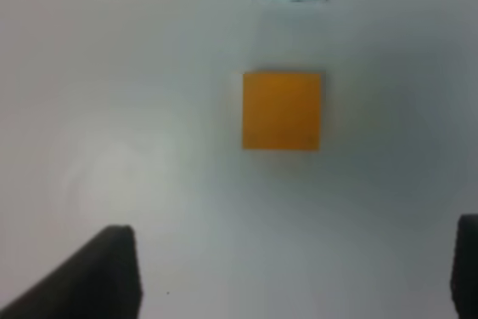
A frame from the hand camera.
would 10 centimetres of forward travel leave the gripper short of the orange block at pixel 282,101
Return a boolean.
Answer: True
